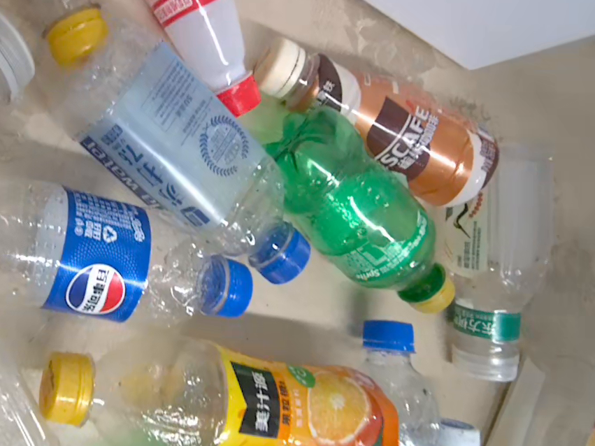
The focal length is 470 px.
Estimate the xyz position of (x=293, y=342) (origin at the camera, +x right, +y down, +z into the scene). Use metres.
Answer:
(-0.006, 0.075, 0.328)

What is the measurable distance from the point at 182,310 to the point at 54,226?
0.243 ft

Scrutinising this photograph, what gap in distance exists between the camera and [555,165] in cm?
53.6

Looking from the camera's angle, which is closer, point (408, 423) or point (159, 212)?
point (159, 212)

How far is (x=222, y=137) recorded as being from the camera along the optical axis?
23.6 centimetres

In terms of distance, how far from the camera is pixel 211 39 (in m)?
0.260

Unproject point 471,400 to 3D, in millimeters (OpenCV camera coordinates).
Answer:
(129, 135, 445)

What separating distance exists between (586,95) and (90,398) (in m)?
0.553

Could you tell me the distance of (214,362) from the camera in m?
0.233

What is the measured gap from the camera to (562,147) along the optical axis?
1.788ft

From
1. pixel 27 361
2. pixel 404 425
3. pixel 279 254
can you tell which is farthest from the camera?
pixel 404 425

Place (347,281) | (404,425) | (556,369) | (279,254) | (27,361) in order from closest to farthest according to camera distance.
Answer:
(27,361)
(279,254)
(404,425)
(347,281)
(556,369)

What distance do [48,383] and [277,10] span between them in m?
0.267

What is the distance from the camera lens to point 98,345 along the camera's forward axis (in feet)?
0.788

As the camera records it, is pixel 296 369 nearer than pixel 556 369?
Yes

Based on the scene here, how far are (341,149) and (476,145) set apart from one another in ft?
0.346

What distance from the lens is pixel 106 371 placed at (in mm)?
215

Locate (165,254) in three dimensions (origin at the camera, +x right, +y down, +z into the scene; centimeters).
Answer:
(-6.0, 1.3, 21.1)

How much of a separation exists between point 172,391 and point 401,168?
20.3 centimetres

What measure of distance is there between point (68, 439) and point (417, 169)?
0.860ft

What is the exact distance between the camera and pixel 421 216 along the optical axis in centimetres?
32.0

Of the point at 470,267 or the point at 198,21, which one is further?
the point at 470,267

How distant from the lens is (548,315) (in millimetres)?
519
